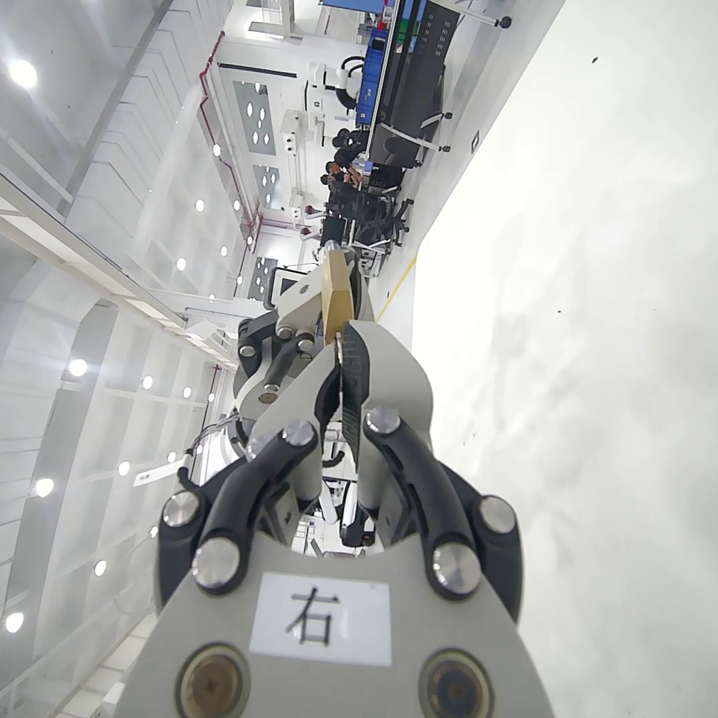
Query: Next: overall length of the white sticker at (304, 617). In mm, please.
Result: Looks like 22 millimeters.
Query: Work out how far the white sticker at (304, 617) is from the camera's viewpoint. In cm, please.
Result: The white sticker at (304, 617) sits about 5.1 centimeters away.
